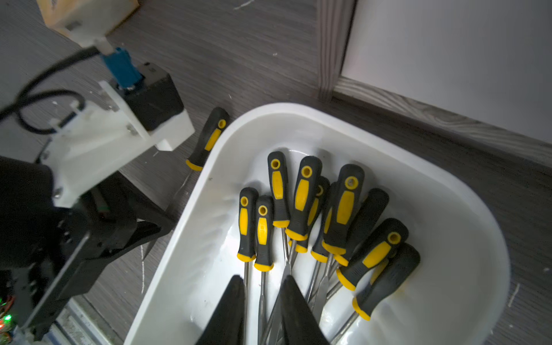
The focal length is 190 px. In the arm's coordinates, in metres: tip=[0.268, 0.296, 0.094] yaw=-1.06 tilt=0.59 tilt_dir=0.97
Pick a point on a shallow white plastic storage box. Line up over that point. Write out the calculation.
Shallow white plastic storage box: at (445, 306)
Going straight down, the gripper lands at: (289, 245)
Gap right in the picture ≈ 0.089 m
Gap up in the picture ≈ -0.015 m
Picture right, in the arm's axes = (cos(yaw), sin(yaw)) = (cos(-1.06), sin(-1.06)) = (0.489, -0.872)
Picture up, in the arm's axes = (-sin(yaw), cos(yaw)) = (0.872, 0.489)
Move = gap right × picture right + gap up × picture up = 0.089 × (0.489, -0.872) + (-0.015) × (0.872, 0.489) = (0.030, -0.085) m
Target = tip + move = (0.268, 0.296) + (0.030, -0.085) = (0.298, 0.211) m
Distance to move = √(0.030² + (-0.085)²) = 0.090 m
Already lined up (within 0.02 m)? 0.090 ≥ 0.02, so no
